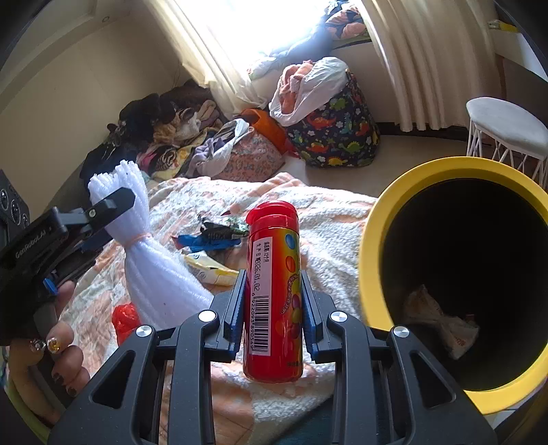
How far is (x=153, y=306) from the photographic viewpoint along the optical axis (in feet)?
0.403

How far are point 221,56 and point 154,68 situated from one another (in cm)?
130.5

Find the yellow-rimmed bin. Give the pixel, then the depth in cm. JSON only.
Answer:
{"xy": [373, 259], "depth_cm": 15.9}

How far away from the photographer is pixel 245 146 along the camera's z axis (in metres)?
1.297

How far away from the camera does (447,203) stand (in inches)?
7.64

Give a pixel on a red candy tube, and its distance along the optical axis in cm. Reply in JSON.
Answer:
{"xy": [274, 274], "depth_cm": 9.5}

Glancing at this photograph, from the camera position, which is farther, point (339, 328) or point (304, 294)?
point (304, 294)

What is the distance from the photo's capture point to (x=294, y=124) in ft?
3.298

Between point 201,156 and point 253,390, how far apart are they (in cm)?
133.7

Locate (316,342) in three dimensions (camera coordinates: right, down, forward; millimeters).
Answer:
(16, 44, 68)

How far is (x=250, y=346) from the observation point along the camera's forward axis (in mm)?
83

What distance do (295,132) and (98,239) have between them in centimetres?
109.1

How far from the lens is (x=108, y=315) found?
0.310 metres

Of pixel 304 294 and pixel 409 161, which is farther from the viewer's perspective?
pixel 409 161

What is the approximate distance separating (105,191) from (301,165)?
133.8cm

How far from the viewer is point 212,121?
1587 millimetres

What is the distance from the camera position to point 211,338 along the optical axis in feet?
0.227

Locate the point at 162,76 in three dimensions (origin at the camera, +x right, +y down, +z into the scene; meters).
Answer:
(-1.325, -1.779, 1.794)

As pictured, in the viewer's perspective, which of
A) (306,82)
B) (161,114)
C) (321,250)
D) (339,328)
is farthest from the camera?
(161,114)
